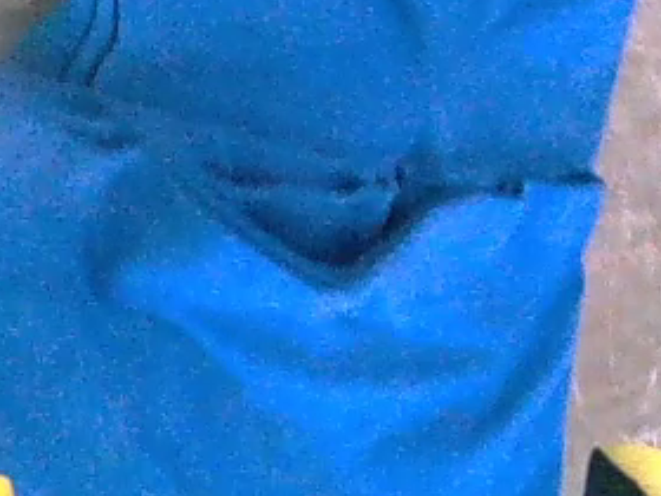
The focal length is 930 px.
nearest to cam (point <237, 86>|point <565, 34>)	Point <237, 86>.
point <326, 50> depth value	26.7cm.
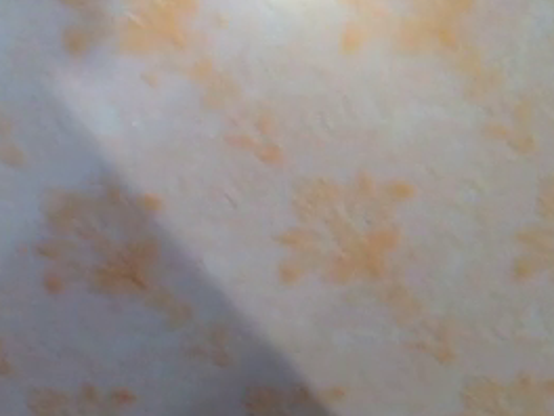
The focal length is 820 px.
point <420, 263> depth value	33.2cm.
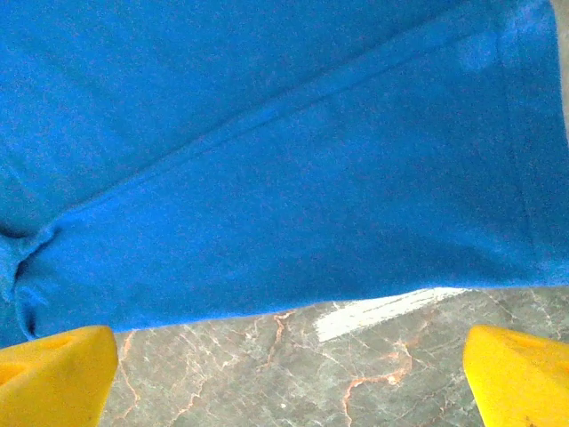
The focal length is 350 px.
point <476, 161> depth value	15.3cm.
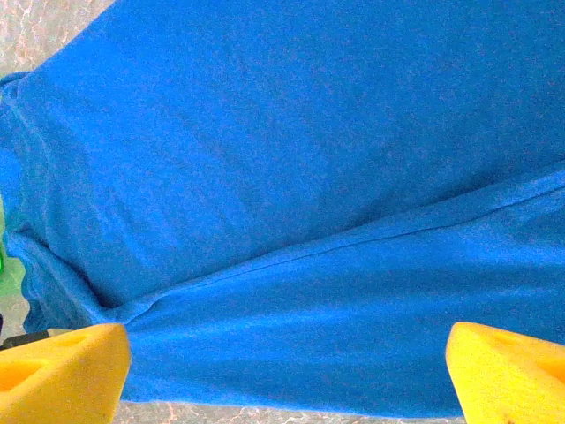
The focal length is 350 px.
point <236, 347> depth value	26.6cm.
